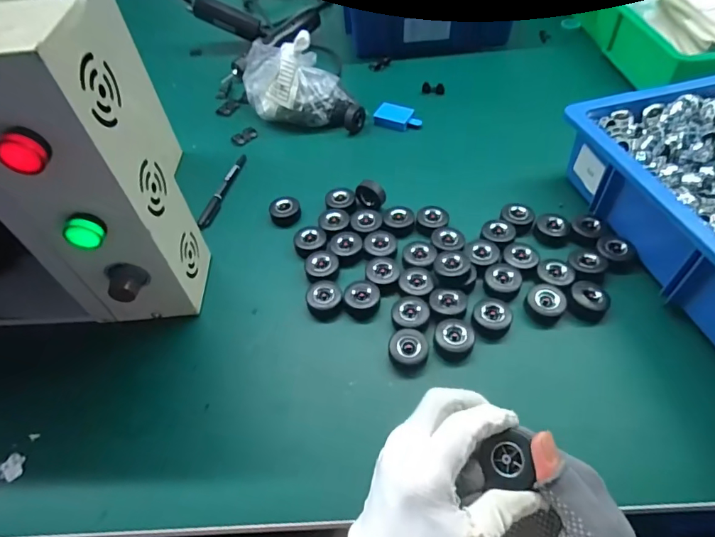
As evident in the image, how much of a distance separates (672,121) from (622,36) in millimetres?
284

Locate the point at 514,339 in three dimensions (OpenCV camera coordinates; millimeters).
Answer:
(155, 70, 438)

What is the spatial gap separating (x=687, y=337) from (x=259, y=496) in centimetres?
40.5

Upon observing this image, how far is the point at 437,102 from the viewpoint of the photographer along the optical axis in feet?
2.229

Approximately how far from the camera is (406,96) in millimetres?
690

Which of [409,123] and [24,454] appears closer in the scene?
[24,454]

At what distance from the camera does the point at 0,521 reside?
342 mm

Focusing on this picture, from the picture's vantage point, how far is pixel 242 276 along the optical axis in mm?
498

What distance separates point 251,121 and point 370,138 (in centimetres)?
18.8

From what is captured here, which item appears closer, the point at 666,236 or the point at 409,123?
the point at 666,236

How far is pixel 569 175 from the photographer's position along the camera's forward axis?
0.544 metres

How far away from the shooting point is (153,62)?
0.758 metres

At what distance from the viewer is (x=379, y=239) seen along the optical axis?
0.496m

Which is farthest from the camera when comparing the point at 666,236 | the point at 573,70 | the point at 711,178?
the point at 573,70

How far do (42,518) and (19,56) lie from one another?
0.333 m

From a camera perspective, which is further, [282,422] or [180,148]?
[180,148]

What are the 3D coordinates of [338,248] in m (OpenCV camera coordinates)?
(-0.022, -0.022, 0.494)

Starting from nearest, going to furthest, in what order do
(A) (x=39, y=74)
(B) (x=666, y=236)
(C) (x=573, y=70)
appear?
(A) (x=39, y=74)
(B) (x=666, y=236)
(C) (x=573, y=70)

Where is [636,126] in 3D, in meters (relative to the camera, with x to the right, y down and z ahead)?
(0.309, -0.157, 0.492)

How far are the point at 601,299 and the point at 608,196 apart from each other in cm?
12.8

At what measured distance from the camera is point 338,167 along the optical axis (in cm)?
61.1

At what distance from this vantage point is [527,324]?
1.445 ft

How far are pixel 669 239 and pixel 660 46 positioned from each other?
0.361 meters
